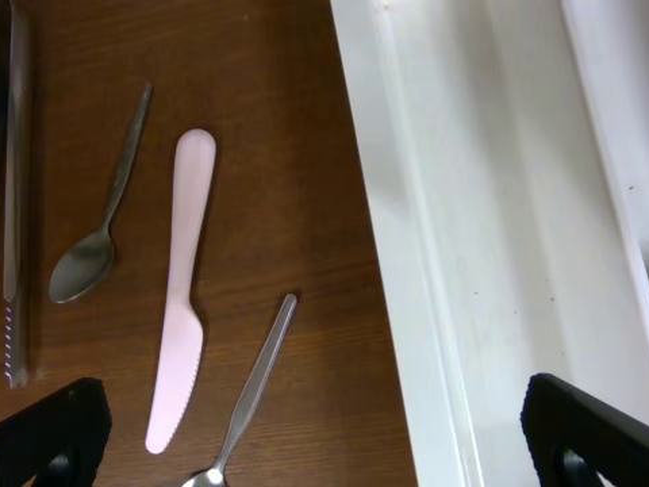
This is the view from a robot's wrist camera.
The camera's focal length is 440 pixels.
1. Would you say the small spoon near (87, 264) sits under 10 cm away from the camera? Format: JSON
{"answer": false}
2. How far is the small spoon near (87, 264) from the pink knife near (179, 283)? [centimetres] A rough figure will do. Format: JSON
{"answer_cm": 6}
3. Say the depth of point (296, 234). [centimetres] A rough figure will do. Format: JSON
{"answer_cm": 23}
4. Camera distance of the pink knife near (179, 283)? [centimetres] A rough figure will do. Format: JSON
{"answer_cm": 24}
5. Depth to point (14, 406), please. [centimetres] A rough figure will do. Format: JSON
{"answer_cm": 25}
